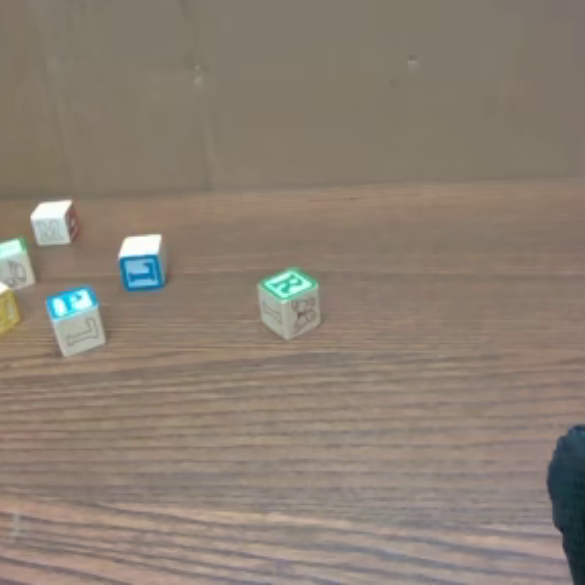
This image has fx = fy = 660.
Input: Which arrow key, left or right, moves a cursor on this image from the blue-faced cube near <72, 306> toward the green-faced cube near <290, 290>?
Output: right
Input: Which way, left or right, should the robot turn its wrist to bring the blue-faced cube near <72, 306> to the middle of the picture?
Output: left
